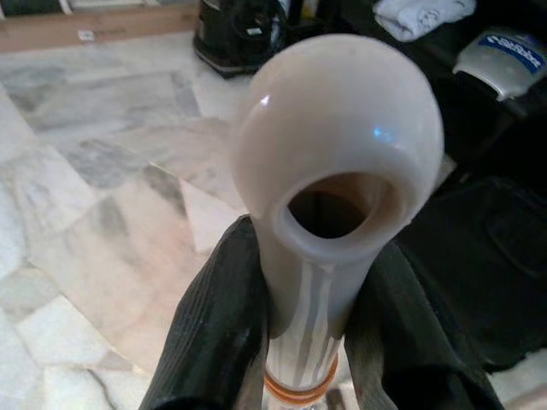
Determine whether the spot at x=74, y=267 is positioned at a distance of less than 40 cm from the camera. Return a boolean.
False
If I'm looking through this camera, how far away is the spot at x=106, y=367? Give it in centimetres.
Depth: 75.9 cm.
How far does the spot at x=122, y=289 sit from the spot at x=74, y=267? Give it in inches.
roughly 5.3 in
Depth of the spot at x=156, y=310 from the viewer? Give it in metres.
0.835 m.
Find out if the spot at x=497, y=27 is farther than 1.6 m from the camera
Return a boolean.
False
